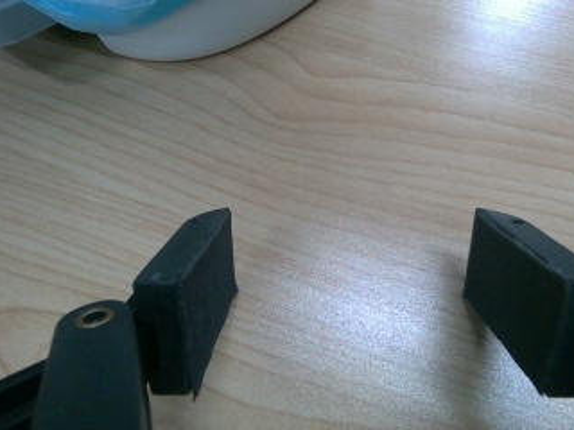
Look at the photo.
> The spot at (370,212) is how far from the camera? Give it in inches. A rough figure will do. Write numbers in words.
Five inches
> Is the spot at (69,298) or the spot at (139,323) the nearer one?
The spot at (139,323)
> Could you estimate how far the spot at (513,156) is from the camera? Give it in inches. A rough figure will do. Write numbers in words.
Five inches
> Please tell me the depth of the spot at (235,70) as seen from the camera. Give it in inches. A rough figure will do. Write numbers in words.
Six inches
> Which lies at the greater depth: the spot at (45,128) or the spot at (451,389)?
The spot at (45,128)
